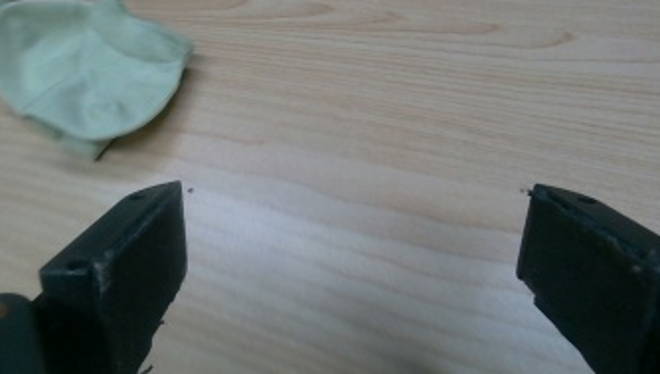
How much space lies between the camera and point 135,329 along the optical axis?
0.07 metres

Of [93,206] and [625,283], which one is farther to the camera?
[93,206]

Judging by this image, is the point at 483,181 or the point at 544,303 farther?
the point at 483,181

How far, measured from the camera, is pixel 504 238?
154 mm

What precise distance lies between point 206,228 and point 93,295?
103 millimetres

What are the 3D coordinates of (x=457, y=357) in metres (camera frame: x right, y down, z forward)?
(0.039, 0.052, 0.133)

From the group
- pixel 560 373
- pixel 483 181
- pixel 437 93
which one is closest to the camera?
pixel 560 373

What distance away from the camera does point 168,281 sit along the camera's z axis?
82mm

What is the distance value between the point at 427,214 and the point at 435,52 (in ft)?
0.29

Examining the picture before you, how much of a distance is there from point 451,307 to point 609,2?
0.18 m

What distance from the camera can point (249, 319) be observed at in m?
0.14

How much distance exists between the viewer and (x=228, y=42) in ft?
0.73

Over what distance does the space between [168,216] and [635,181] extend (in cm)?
16.7

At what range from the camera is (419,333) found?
0.14m

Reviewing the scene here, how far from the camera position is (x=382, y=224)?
0.16 meters

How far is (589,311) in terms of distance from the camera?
0.08 meters

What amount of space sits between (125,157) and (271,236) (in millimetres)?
79

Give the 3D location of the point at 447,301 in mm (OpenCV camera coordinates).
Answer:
(38, 38, 142)

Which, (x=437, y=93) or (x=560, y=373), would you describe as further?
(x=437, y=93)

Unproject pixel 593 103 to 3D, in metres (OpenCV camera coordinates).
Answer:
(0.111, -0.035, 0.186)

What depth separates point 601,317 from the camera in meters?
0.07

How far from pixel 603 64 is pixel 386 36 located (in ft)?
0.33

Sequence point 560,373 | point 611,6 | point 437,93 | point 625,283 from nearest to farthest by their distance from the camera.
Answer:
1. point 625,283
2. point 560,373
3. point 437,93
4. point 611,6
